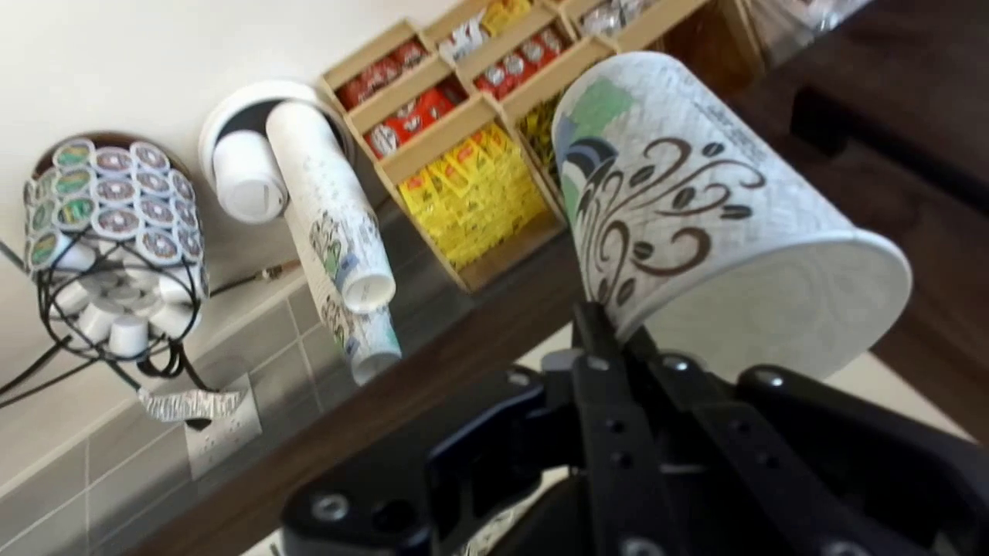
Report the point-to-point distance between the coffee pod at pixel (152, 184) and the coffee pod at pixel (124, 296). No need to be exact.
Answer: 6 inches
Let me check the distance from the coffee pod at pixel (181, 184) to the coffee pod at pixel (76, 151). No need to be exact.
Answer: 5 inches
